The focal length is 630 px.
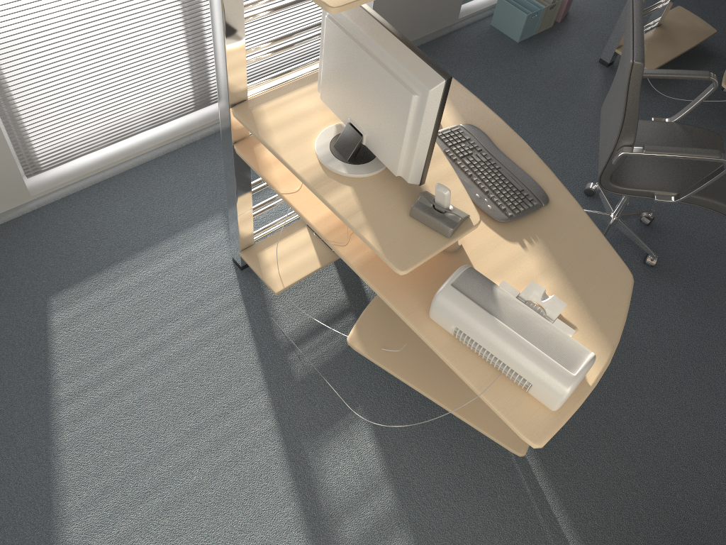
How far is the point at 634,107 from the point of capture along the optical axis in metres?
2.33

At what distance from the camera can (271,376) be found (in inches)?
97.1

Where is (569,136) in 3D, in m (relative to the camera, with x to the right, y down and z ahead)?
(1.18, -0.77, 3.58)

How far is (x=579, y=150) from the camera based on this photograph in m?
3.51

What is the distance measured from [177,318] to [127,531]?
2.74ft

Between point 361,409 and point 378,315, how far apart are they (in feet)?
1.24

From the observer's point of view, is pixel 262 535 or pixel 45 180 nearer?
pixel 262 535

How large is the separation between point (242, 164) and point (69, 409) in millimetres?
1091

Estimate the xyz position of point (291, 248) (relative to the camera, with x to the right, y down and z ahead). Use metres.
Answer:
(-0.31, -0.10, 2.69)

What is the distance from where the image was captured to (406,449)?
2.34 metres

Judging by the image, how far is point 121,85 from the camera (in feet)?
9.28

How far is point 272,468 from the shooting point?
2249 millimetres

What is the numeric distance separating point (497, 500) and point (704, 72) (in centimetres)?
199

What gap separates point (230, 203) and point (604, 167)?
1.52m

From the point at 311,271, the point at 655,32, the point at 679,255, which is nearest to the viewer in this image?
the point at 311,271

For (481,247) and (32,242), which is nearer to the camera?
(481,247)

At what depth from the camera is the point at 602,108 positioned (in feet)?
9.36

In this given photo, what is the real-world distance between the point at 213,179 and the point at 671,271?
89.1 inches

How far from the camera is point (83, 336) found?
2.48 metres

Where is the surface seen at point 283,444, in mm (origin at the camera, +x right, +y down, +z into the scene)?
(-290, 631, 2306)

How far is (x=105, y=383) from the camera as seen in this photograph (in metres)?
2.37

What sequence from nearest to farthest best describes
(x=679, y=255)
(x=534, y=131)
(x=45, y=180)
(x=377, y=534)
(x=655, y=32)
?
1. (x=377, y=534)
2. (x=45, y=180)
3. (x=679, y=255)
4. (x=534, y=131)
5. (x=655, y=32)

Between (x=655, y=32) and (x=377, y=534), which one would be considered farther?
(x=655, y=32)
